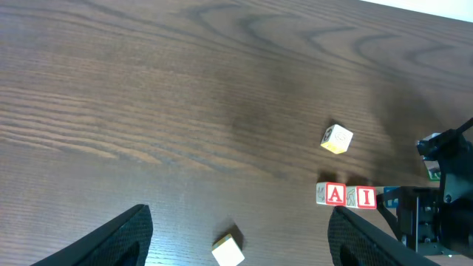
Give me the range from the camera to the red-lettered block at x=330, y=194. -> The depth at the red-lettered block at x=330, y=194 is 32.5 centimetres.
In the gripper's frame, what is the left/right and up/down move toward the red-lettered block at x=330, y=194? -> In the gripper's own frame, pointing the fingers straight at the red-lettered block at x=330, y=194 calls for a shift of 12.6 centimetres to the right and 14.6 centimetres down.
